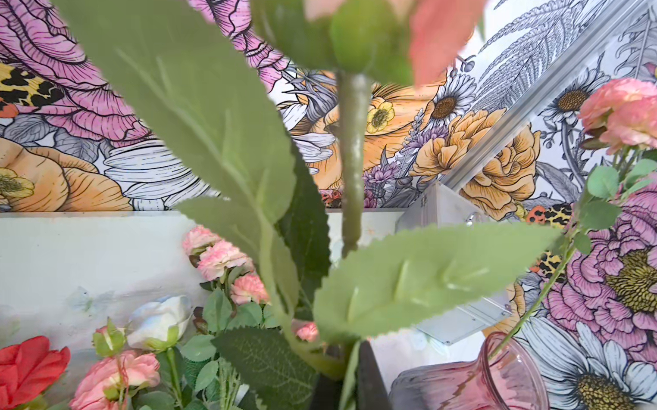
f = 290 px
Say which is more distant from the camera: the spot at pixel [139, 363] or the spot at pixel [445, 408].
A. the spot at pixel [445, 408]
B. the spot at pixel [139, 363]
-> A
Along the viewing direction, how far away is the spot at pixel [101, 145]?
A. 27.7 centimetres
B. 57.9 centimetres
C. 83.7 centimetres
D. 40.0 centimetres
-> D
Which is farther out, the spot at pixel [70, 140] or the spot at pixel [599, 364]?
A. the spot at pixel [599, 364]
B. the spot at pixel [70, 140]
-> A
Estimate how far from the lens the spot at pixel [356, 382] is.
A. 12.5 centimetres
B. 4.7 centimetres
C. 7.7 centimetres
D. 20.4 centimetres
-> C
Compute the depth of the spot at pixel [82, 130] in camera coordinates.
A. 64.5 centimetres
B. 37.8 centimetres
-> B
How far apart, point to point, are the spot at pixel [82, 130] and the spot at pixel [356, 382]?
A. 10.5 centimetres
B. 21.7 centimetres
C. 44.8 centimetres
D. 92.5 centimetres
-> C
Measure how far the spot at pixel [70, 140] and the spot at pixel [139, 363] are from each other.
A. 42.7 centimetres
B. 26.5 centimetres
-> B
